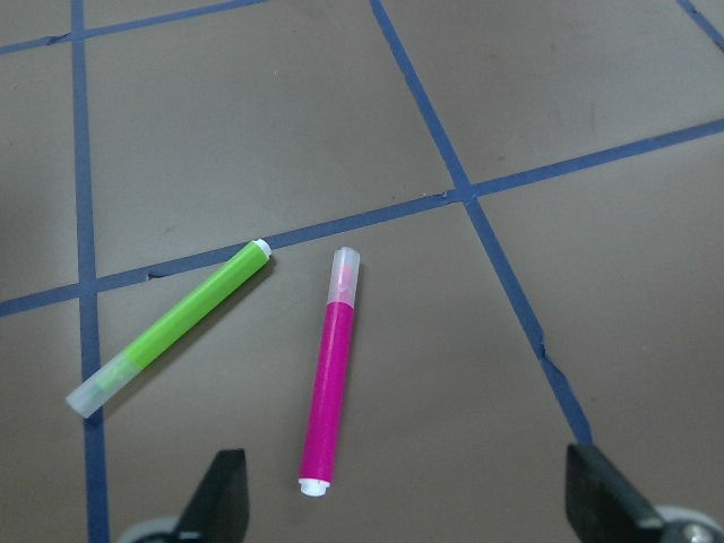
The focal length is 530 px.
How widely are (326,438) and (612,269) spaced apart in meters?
0.192

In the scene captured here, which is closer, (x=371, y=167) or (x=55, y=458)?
(x=55, y=458)

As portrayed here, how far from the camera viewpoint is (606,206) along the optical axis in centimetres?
33.1

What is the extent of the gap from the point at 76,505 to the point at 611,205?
344 mm

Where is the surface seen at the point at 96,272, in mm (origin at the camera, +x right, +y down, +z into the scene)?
(-162, 0, 319)

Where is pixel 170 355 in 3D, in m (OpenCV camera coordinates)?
(-0.108, 0.047, 0.292)

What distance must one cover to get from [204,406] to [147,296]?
78 mm

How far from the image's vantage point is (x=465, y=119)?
36.9 centimetres

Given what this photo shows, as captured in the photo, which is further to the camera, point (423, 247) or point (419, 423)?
point (423, 247)

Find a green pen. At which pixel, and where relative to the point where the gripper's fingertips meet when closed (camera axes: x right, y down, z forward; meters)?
(169, 328), offset (-0.118, -0.027, 0.126)

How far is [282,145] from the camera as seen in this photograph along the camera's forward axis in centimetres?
36.3

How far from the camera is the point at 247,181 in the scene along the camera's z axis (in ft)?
1.144

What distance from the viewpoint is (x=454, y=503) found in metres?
0.252

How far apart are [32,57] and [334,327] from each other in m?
0.343

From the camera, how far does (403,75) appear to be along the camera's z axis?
1.286 feet

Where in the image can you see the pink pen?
(328, 373)

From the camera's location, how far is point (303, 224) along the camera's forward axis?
332mm

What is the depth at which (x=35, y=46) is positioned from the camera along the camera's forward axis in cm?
41.9
